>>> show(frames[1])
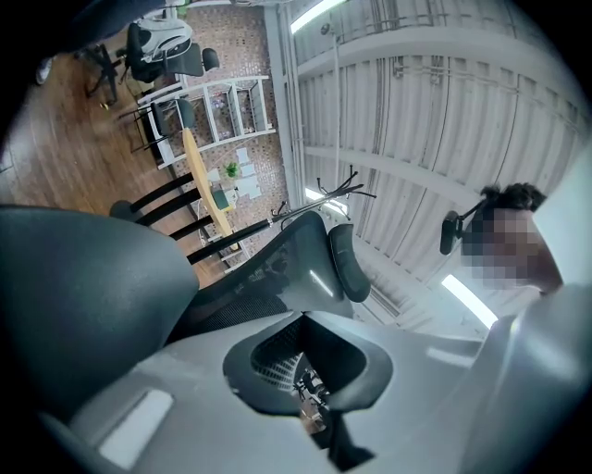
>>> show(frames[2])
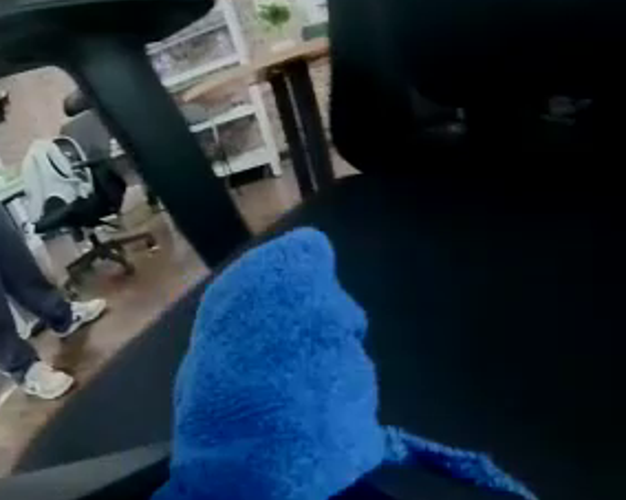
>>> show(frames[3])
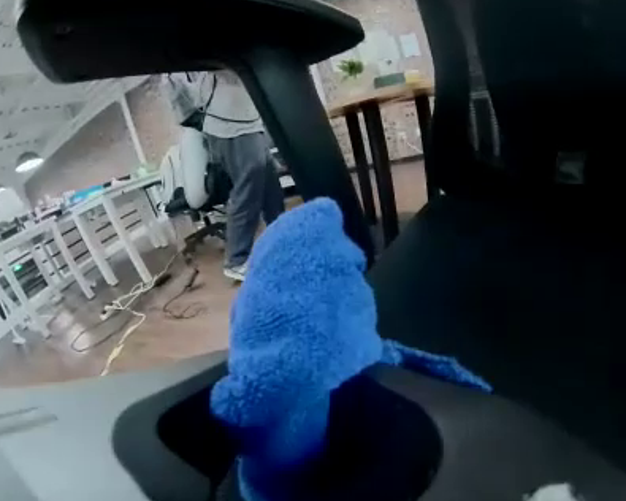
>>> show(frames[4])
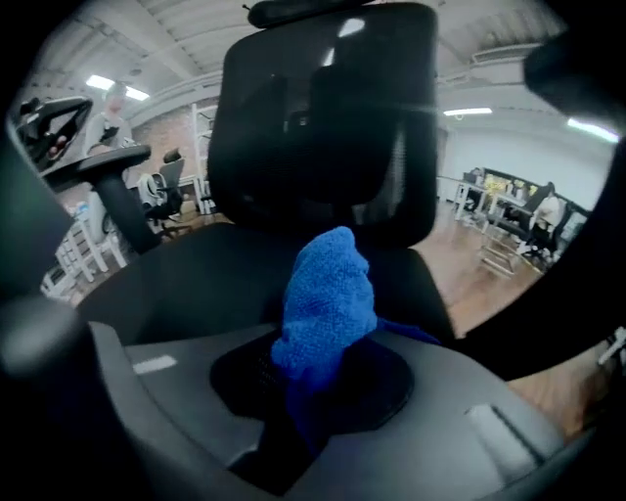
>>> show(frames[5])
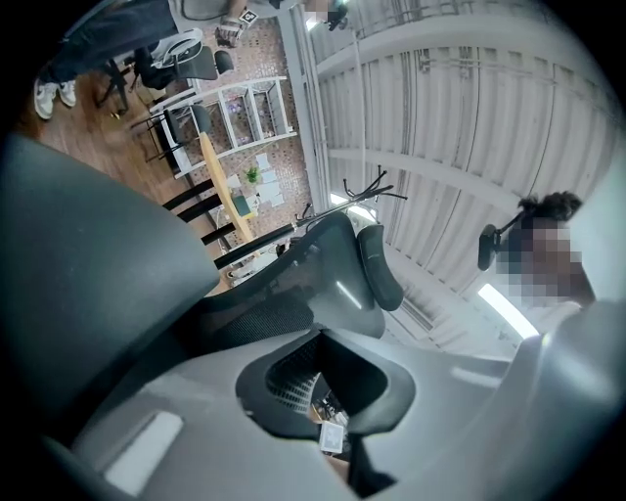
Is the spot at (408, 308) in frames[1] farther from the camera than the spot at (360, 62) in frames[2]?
Yes.

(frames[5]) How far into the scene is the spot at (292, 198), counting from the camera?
~3.05 metres.

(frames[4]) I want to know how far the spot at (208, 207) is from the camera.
~2.15 metres.

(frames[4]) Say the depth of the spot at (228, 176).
~0.27 metres.

